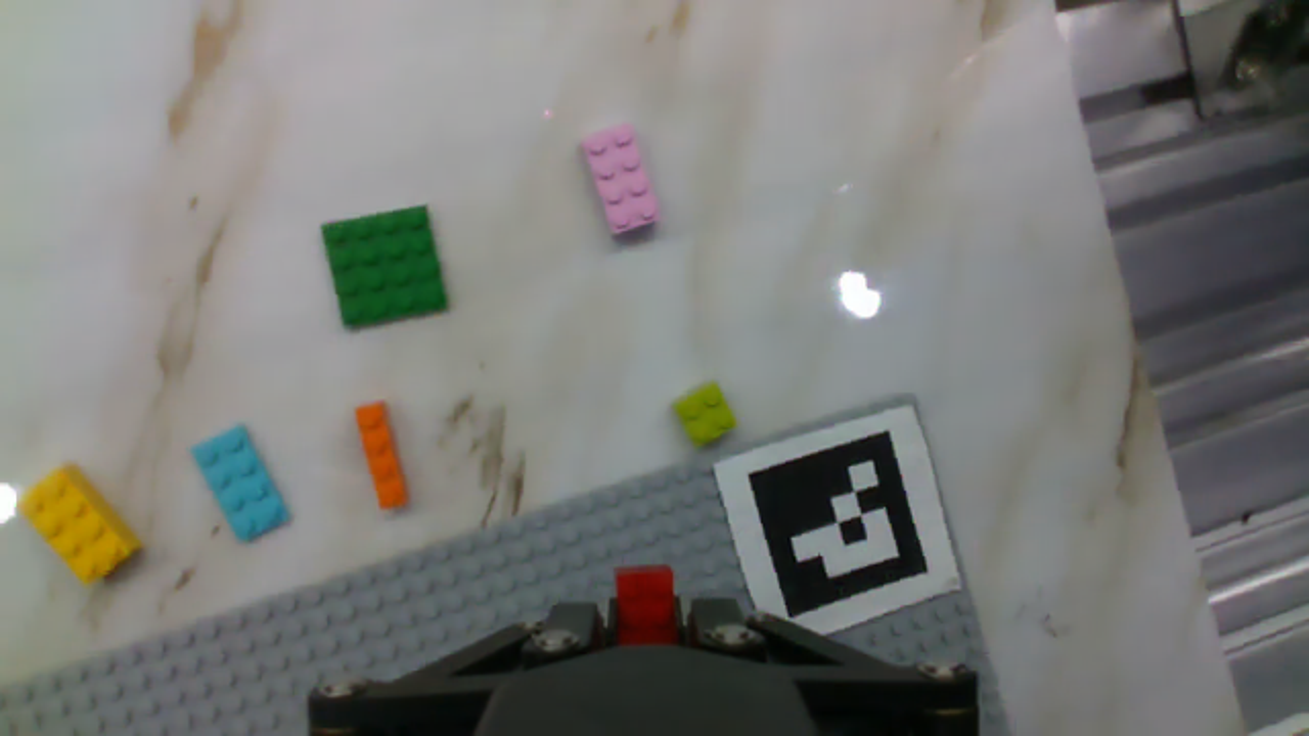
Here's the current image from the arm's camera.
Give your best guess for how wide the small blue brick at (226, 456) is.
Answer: 1.6 centimetres
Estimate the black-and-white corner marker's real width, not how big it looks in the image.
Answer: 7.2 centimetres
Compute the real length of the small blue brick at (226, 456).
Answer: 3.3 centimetres
